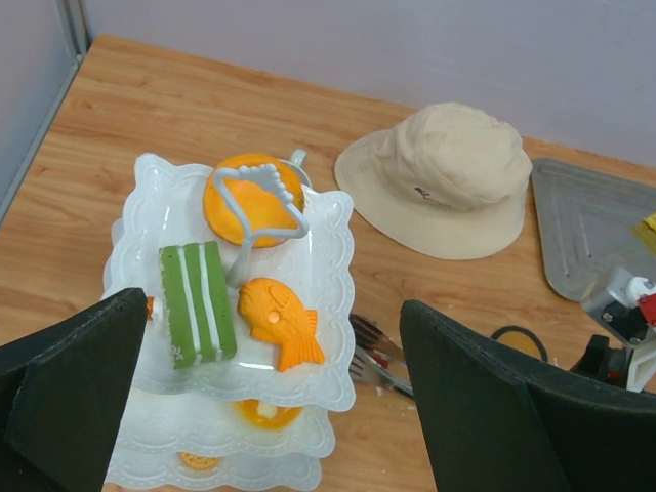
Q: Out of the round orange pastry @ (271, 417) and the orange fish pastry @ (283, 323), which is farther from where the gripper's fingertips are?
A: the round orange pastry
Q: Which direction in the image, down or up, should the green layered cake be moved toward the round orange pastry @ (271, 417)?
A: down
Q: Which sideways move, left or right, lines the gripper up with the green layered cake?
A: left
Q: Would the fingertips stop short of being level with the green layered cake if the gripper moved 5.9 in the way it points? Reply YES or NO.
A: NO
